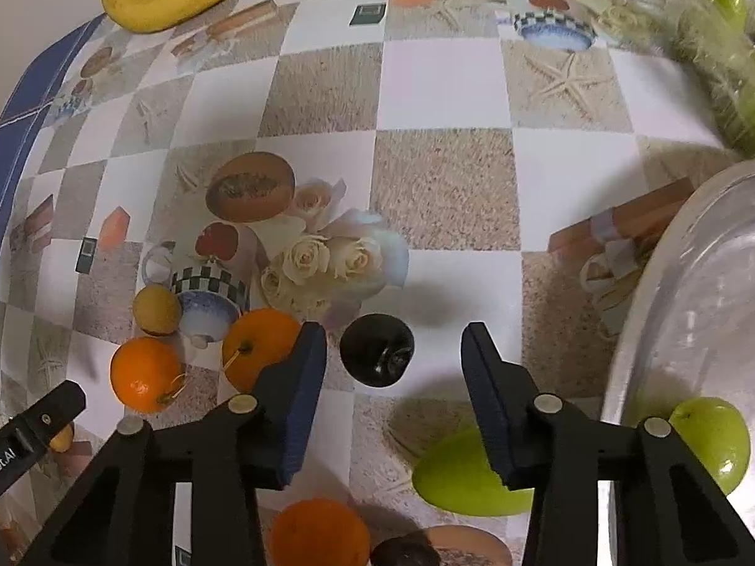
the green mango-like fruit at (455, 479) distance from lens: 10.5cm
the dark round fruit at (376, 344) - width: 2.6cm
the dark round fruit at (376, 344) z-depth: 13.3cm
